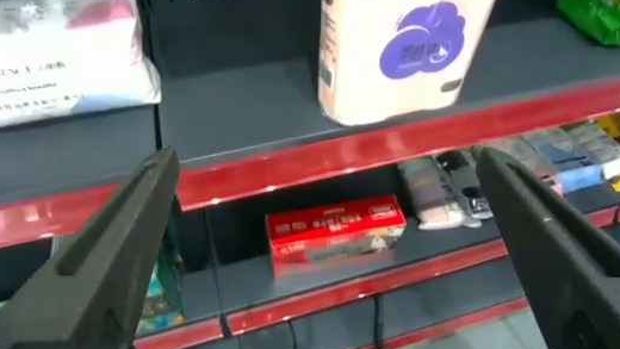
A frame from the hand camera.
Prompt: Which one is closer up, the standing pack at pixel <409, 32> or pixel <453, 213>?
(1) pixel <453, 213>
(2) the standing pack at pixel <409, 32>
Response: (2)

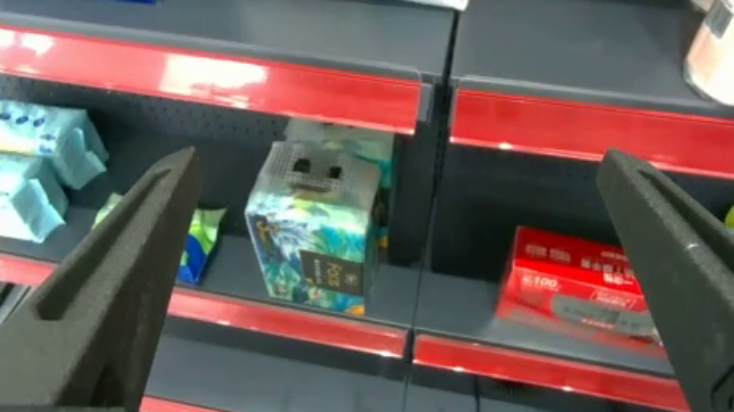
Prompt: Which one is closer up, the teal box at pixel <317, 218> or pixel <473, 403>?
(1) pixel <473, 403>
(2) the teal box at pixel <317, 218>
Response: (2)

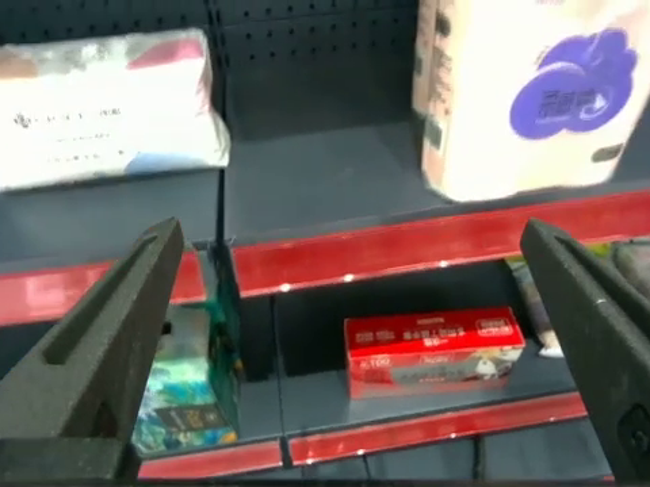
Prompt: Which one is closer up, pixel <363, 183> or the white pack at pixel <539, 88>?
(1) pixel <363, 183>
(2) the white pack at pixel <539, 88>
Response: (2)

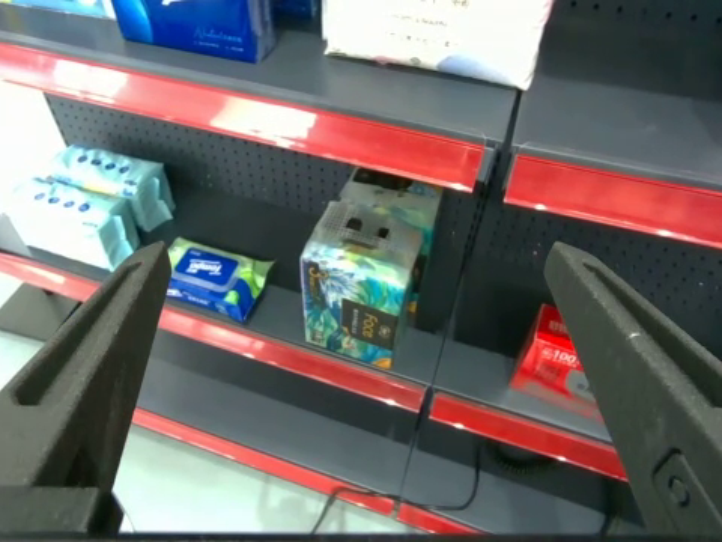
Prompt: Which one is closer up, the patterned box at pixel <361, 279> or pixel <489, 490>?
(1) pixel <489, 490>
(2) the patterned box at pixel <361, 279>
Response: (2)

